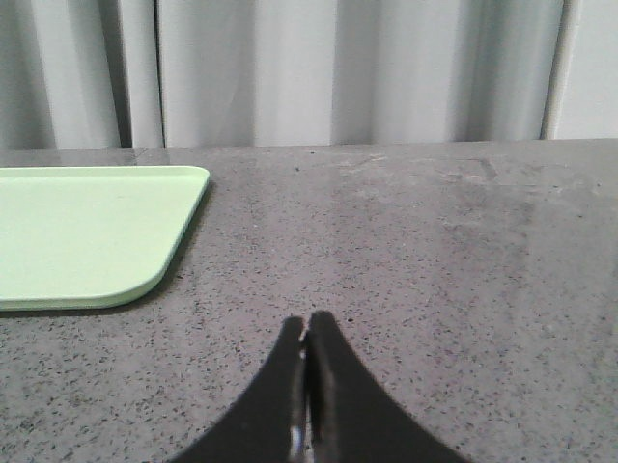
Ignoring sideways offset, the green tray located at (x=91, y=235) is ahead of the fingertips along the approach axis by 26 centimetres.
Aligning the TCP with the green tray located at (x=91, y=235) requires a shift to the left.
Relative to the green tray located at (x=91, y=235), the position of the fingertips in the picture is lower.
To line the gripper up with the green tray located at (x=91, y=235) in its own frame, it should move 18 centimetres left and 8 centimetres down.
